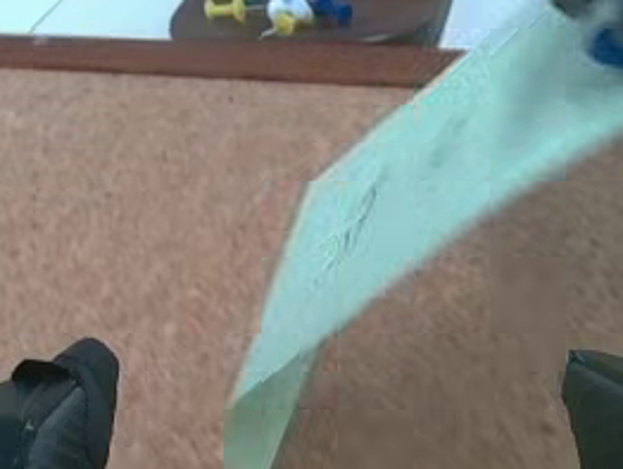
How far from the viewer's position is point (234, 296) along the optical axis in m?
0.20

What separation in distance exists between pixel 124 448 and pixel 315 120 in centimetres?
11.1

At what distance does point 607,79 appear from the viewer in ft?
0.28

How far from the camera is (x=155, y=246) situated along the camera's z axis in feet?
0.69

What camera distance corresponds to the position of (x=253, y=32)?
29.5 centimetres

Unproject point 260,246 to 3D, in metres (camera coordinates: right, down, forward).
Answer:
(-0.011, 0.003, 0.207)

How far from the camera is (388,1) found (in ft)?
1.00

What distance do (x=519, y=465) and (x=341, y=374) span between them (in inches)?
1.46

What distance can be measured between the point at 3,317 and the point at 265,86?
10.3 cm

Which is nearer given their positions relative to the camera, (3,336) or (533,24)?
(533,24)

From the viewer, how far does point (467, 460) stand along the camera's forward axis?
0.15 meters

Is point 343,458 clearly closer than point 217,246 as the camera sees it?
Yes

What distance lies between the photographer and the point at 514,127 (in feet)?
0.31

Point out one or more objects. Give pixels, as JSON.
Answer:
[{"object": "small pale green paper note", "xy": [417, 213]}]

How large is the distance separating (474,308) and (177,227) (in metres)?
0.07

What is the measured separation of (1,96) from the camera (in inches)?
11.08

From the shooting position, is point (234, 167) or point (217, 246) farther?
point (234, 167)

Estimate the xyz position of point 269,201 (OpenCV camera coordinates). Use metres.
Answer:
(-0.010, -0.008, 0.221)
